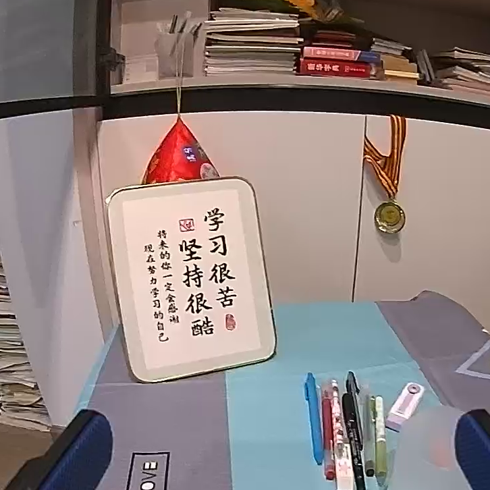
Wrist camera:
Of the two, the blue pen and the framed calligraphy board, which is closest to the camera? the blue pen
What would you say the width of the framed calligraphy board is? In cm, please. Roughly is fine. 19 centimeters
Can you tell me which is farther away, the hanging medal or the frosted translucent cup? the hanging medal
